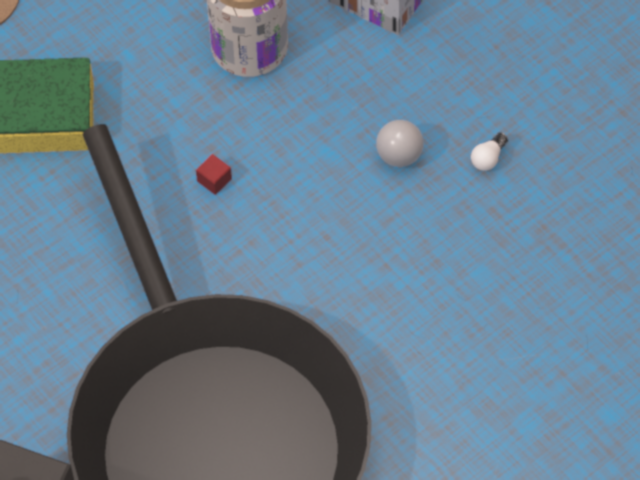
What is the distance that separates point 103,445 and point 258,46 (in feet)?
1.231

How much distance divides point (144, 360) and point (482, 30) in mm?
436

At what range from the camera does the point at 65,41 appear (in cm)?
225.6

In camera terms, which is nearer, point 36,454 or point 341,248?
point 36,454

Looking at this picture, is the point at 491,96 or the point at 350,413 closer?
the point at 350,413

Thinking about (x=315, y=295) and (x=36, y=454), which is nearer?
(x=36, y=454)

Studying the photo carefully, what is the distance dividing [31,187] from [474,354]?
0.405m

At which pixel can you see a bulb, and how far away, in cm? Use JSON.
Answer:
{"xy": [488, 152], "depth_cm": 216.8}

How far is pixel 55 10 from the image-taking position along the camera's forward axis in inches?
89.44

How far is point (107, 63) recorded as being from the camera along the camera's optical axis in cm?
224.4

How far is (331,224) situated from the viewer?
216.2cm

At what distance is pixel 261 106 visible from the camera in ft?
7.283

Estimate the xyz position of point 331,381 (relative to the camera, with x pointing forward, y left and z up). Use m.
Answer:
(2.066, -0.009, -0.114)

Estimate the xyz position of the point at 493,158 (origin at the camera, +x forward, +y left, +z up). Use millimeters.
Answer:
(2170, -146, 69)

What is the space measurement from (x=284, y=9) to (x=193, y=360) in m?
0.315

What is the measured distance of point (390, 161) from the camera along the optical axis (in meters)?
2.168

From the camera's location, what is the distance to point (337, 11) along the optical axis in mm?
2268

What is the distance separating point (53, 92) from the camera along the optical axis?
7.170 feet
